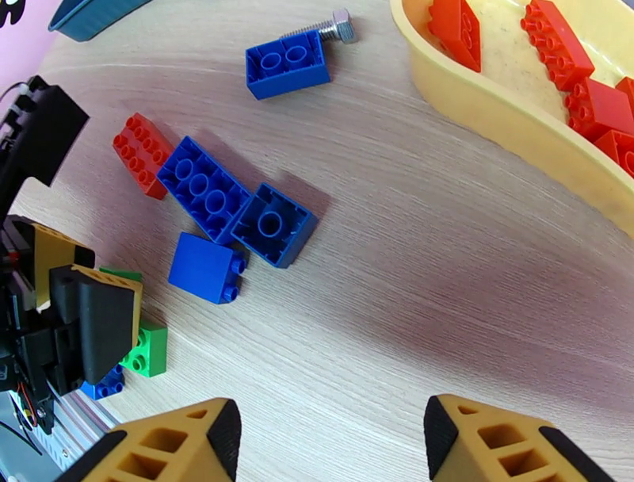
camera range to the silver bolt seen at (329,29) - 17.5 cm
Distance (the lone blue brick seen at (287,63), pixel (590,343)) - 25.1 cm
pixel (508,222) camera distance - 16.2 cm
